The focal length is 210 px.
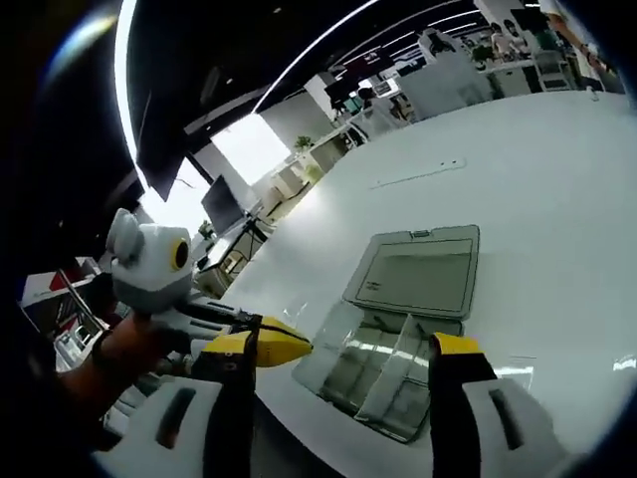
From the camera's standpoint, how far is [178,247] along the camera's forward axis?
0.133m

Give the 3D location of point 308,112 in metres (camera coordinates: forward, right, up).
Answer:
(5.350, -0.797, 3.884)

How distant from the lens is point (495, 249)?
8.49 inches

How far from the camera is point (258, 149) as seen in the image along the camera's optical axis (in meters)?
4.554

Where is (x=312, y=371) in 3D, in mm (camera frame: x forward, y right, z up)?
(221, -28, -159)

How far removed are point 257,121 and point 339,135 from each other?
2.309 m

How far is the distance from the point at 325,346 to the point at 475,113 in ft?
3.025

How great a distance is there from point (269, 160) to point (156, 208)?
290.1 centimetres

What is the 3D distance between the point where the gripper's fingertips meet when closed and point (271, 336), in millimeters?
64

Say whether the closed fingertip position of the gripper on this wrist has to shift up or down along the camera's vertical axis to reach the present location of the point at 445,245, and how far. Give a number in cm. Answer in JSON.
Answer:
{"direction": "up", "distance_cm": 5.1}

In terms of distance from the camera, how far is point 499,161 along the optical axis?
315 mm

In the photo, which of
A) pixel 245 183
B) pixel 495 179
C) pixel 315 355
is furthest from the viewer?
pixel 245 183

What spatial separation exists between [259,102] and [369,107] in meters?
4.078

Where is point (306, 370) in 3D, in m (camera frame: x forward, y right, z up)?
(0.215, -0.034, -0.154)

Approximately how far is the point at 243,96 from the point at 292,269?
5047mm

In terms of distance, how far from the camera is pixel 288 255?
601 mm

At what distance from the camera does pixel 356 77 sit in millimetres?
2325

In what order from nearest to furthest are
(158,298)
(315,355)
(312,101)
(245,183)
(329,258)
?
(158,298), (315,355), (329,258), (245,183), (312,101)

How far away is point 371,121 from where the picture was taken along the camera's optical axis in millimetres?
1943

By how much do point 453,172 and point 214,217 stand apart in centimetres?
108.6

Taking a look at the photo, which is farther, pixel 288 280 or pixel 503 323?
pixel 288 280

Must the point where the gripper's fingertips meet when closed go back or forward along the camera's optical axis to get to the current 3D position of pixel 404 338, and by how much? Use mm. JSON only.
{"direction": "forward", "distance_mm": 46}

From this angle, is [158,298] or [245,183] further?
[245,183]

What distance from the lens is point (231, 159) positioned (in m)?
4.158

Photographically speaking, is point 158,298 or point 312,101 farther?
point 312,101

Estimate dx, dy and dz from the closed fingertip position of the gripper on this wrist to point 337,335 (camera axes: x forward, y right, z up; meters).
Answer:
(0.129, -0.007, -0.067)

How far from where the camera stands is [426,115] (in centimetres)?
91.6
